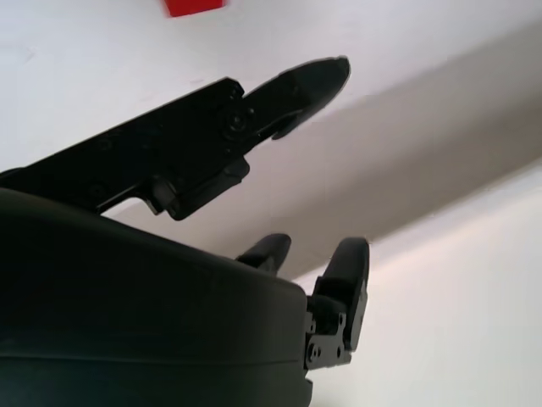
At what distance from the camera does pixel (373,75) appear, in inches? Somewhere near 23 in.
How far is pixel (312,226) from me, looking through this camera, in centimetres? About 68 cm from the camera.
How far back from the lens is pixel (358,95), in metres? The depth is 0.62 m.
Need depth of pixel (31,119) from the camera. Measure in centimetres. I'd say 34 cm.
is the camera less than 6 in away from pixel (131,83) no
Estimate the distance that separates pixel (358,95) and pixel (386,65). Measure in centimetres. 8 cm or so.
